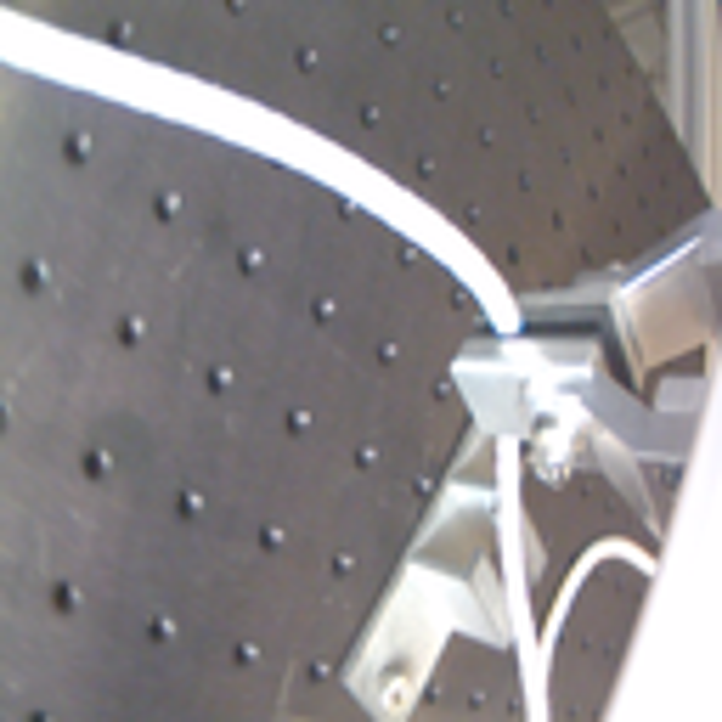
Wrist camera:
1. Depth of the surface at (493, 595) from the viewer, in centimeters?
17.0 centimetres
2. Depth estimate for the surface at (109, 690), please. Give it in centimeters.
12.8 centimetres
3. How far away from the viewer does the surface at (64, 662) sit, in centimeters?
12.1 centimetres
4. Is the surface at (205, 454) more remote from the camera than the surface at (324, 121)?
No
